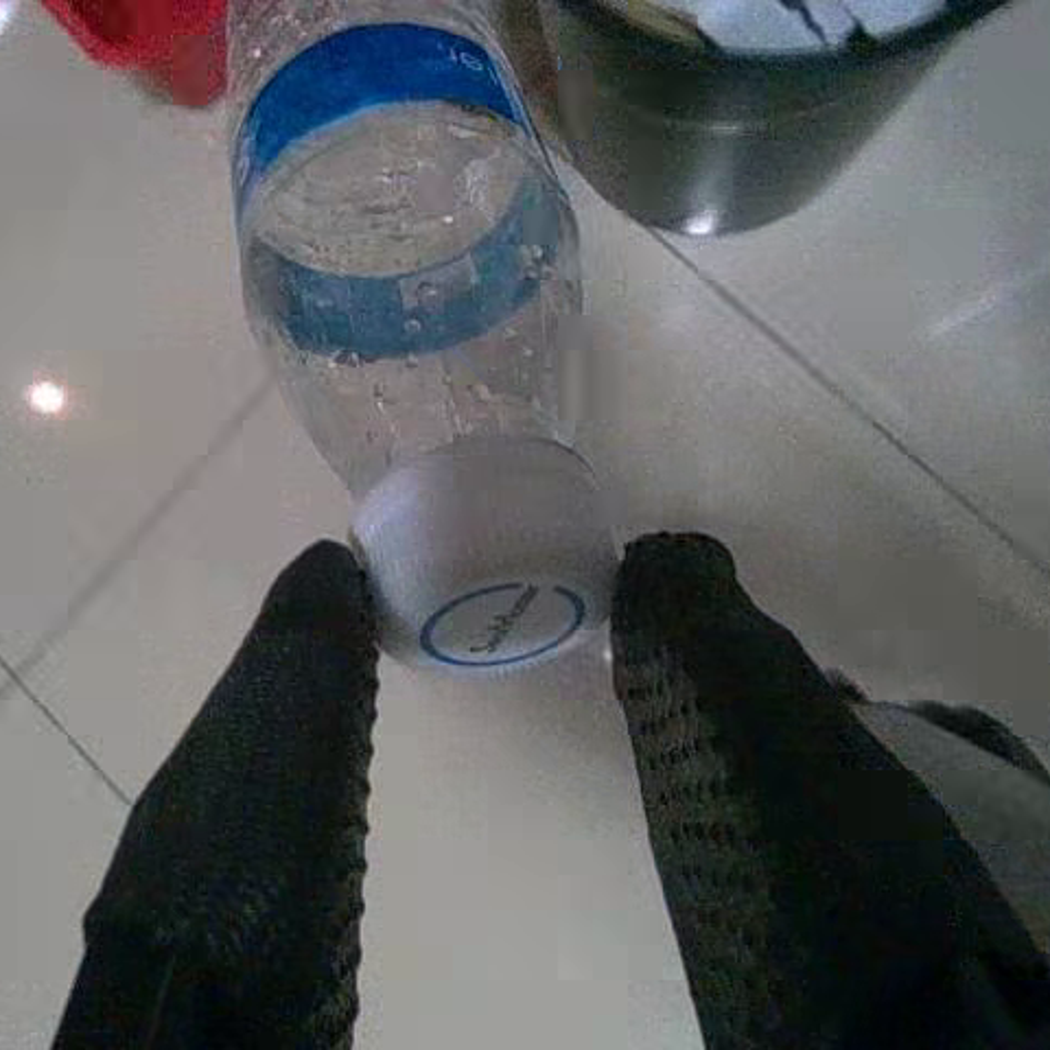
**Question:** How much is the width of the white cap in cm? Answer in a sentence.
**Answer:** It measures about 2.8 centimeters.

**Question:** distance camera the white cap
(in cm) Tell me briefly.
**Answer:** Somewhere near 9.3 centimeters.

